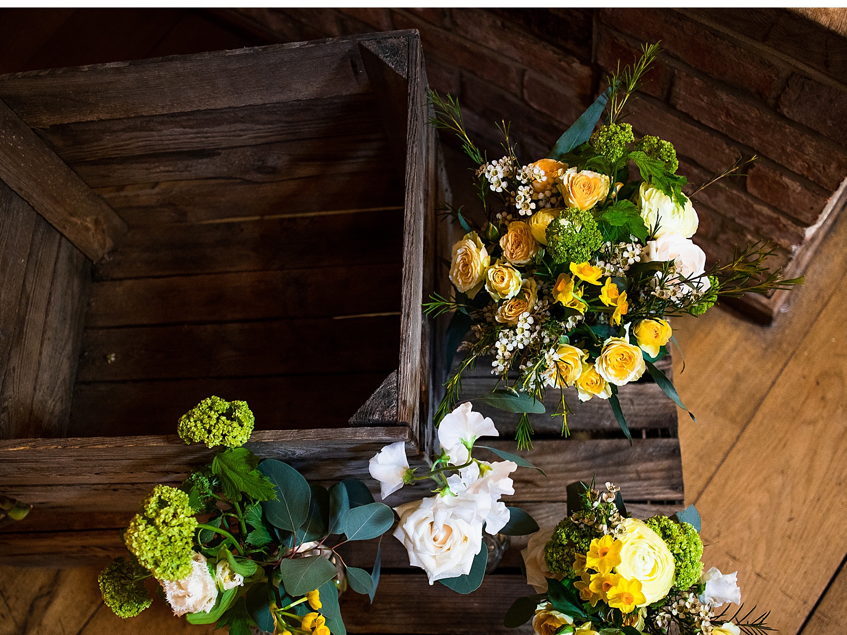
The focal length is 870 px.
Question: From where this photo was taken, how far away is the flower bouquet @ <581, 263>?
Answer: 57.9 centimeters.

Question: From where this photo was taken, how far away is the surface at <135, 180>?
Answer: 84.4 centimeters.

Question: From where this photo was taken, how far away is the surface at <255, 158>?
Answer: 82.0 centimeters.

